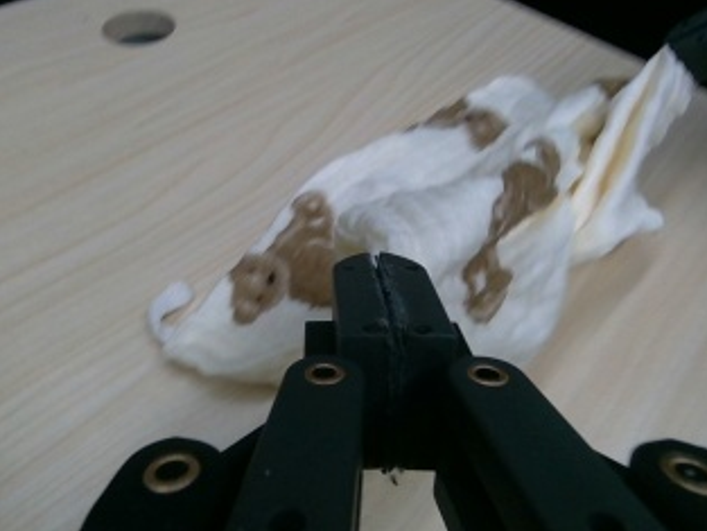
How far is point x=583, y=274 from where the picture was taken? 24.0cm.
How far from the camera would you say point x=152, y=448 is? 6.0cm.
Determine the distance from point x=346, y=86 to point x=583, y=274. 18.2cm.
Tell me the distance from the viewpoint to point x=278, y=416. 6.3cm.
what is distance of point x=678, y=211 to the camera 27.4cm.
